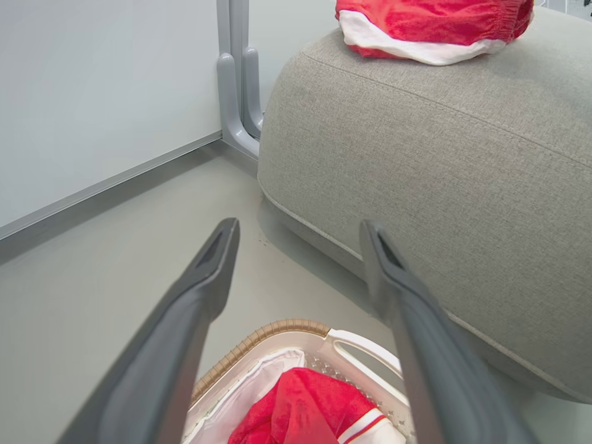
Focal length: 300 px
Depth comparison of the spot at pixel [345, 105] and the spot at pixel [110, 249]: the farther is the spot at pixel [110, 249].
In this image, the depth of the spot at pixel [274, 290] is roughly 50.7cm.
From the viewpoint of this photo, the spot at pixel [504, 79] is 30.4cm away.
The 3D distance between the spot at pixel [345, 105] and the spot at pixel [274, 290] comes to 31.2cm.
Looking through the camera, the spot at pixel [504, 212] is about 27.9cm away.
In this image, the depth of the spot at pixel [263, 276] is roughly 52.4cm.
